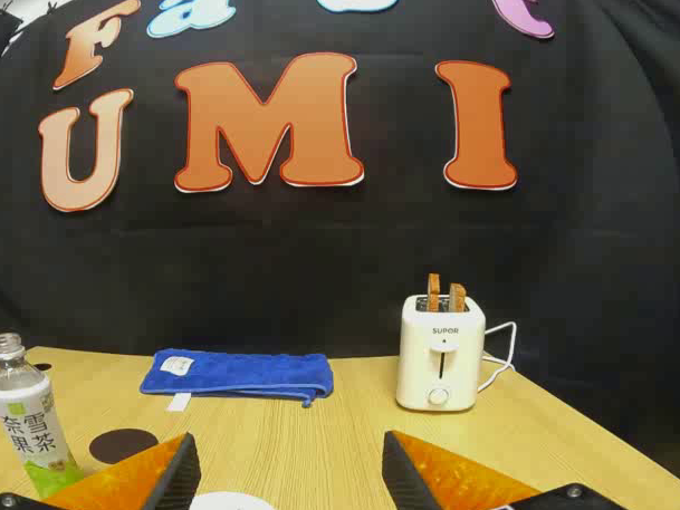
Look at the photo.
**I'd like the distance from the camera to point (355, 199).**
About 0.69 meters from the camera.

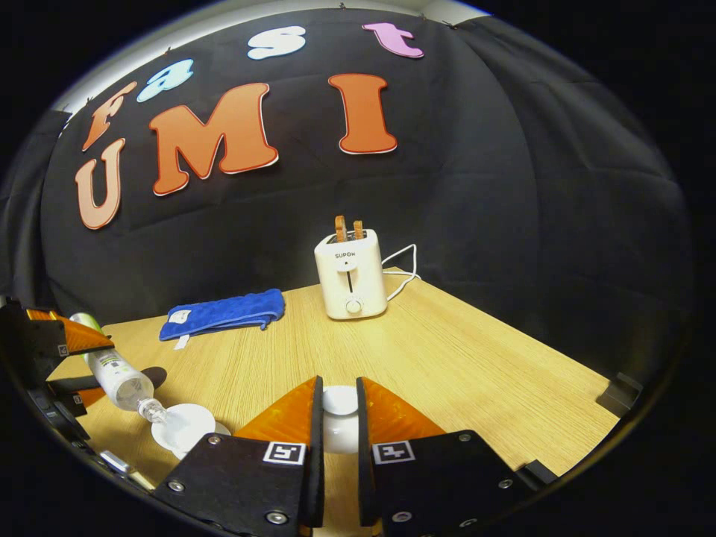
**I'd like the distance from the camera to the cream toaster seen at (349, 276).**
About 0.44 meters from the camera.

